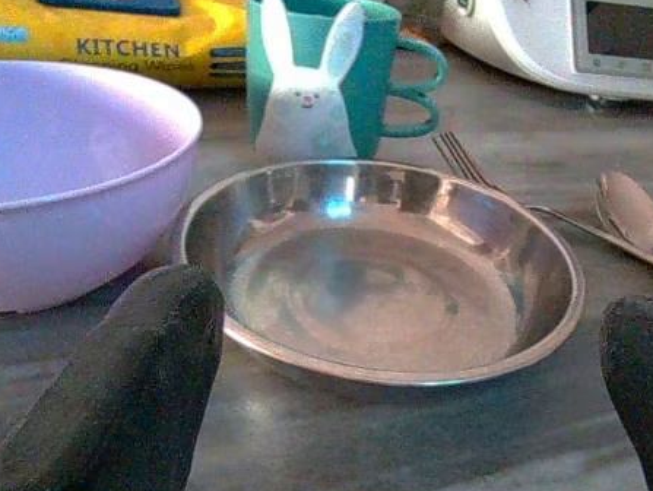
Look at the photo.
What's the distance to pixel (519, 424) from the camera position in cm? approximately 19.6 cm
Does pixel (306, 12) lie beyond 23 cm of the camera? yes
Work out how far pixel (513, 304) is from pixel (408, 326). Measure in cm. approximately 4.9 cm
